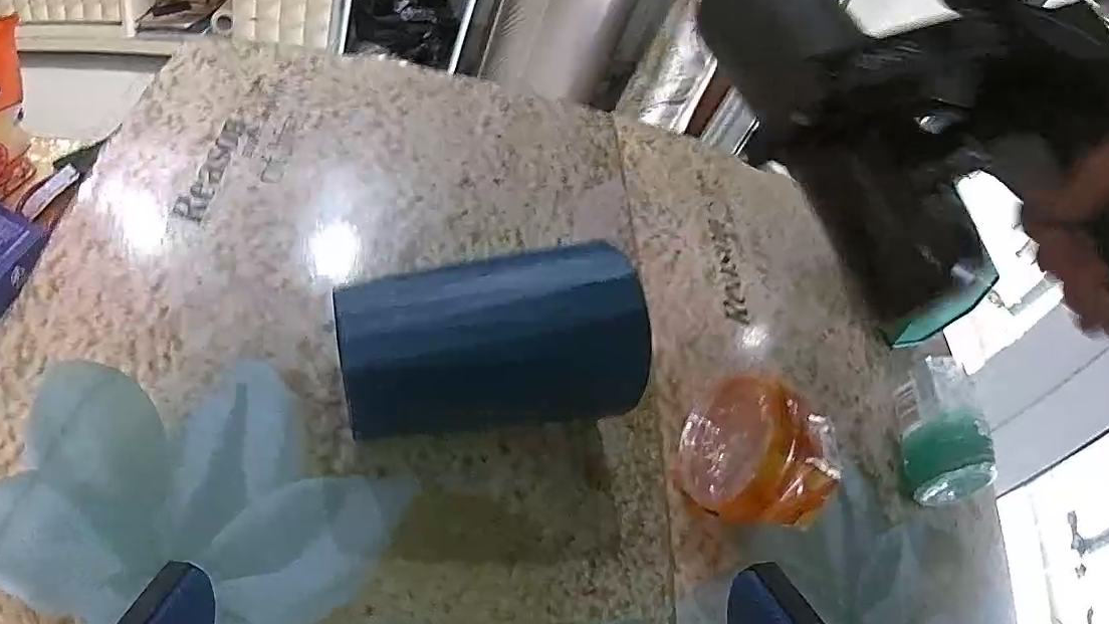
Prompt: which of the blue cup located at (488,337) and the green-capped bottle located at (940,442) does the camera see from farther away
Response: The green-capped bottle.

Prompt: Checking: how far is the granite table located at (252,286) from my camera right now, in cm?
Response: 28.3cm.

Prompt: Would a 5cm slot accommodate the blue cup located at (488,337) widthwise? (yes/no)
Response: No.

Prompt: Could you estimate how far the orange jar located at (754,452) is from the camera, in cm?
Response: 24.0cm.

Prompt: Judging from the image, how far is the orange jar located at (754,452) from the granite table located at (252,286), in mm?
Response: 242mm.

